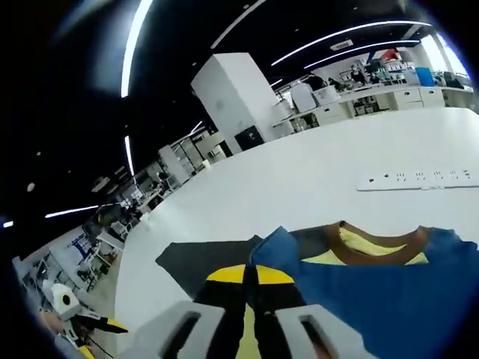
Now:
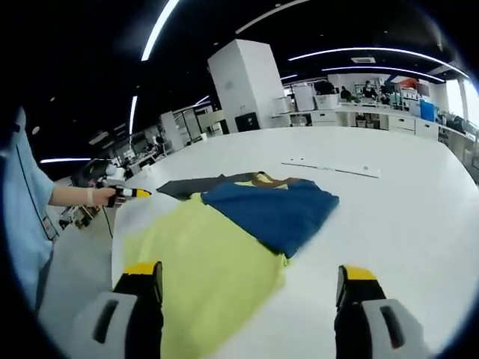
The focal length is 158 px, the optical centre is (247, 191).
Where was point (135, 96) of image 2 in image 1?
[127, 137]
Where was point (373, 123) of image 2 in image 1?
[371, 106]
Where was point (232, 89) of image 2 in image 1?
[224, 108]
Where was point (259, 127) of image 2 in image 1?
[263, 140]
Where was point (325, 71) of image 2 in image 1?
[307, 68]
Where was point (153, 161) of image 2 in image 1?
[160, 198]
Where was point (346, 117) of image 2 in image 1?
[348, 106]
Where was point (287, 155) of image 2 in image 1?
[348, 174]
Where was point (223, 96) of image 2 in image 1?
[217, 117]
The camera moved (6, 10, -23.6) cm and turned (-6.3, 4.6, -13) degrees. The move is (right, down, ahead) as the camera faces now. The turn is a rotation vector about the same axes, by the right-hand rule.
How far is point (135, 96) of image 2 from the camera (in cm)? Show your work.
In image 1: (127, 137)
Lens distortion: too large to triangulate
Depth by eye ≈ 284.9 cm
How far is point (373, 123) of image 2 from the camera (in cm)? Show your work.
In image 1: (371, 106)
Lens distortion: too large to triangulate
Depth by eye ≈ 300.7 cm
